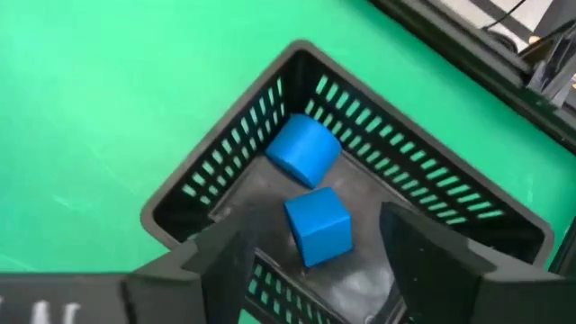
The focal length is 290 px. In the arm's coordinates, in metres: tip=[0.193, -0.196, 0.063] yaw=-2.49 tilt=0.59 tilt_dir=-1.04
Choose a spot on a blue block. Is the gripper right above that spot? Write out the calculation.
Blue block: at (319, 215)
Where the gripper would land: (301, 218)
Offset right in the picture ≈ 0.010 m
Offset up in the picture ≈ 0.002 m
Picture right, in the arm's axes = (cos(yaw), sin(yaw)) = (cos(-2.49), sin(-2.49)) = (-0.795, -0.606)
Picture up, in the arm's axes = (-sin(yaw), cos(yaw)) = (0.606, -0.795)
Move = offset right · picture right + offset up · picture up = 0.010 · (-0.795, -0.606) + 0.002 · (0.606, -0.795) = (-0.007, -0.008) m
New position = tip + move = (0.193, -0.196) + (-0.007, -0.008) = (0.186, -0.204) m
Distance to move = √((-0.007)² + (-0.008)²) = 0.011 m
Lined up (within 0.02 m)? 0.011 < 0.02, so yes
